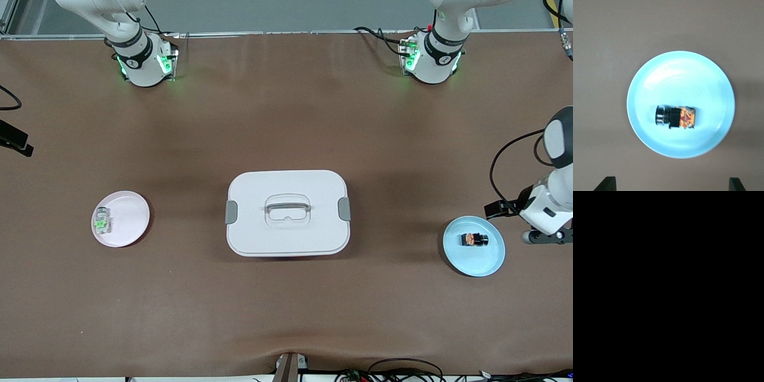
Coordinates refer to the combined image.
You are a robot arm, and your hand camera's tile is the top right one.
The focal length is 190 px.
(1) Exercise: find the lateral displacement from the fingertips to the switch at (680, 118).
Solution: That's 0.004 m to the right.
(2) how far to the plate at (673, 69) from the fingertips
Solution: Around 0.217 m to the plate at (673, 69).
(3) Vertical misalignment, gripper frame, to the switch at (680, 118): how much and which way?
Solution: Roughly 0.044 m up.
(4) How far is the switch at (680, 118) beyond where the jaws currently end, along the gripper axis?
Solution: The switch at (680, 118): 0.161 m.
